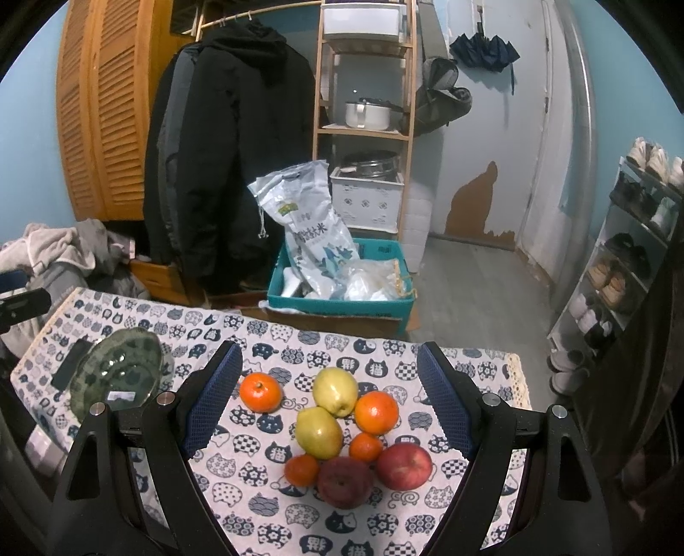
please estimate depth for the spot at [180, 249]
A: 15.2 in B: 50.2 in C: 27.6 in D: 8.4 in
C
From where the camera sits, does the spot at [410, 246] lie nearer than the spot at [357, 459]?
A: No B: Yes
A
What distance is there between the spot at [349, 474] and the spot at [410, 246]?
A: 43.1 in B: 124.9 in C: 25.3 in D: 73.3 in
A
Is the spot at [238, 412] at a shallower depth than the spot at [367, 67]?
A: No B: Yes
B
Tell me the distance from the viewpoint to the spot at [301, 141].
A: 110.7 in B: 28.6 in C: 56.3 in
B
Please report the distance between the lens and the spot at [349, 474].
A: 4.7 in B: 13.9 in C: 9.6 in D: 6.7 in
C
What's the as-the-crow-flies distance from the spot at [367, 67] to the spot at [357, 459]?
A: 45.3 in B: 76.3 in
A
